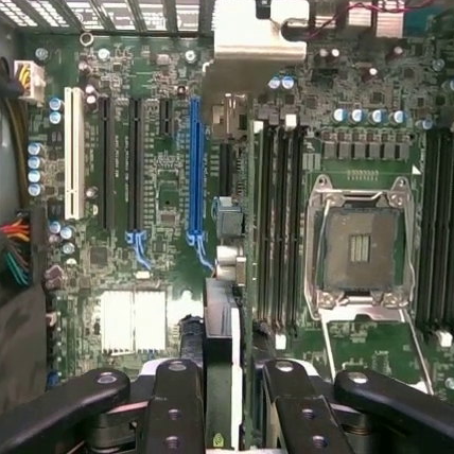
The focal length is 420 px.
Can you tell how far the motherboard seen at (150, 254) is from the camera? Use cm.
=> 29.1 cm
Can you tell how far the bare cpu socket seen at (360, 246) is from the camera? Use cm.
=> 29.3 cm
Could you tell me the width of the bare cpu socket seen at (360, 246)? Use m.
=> 0.051 m
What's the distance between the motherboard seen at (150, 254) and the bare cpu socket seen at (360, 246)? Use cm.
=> 14.7 cm
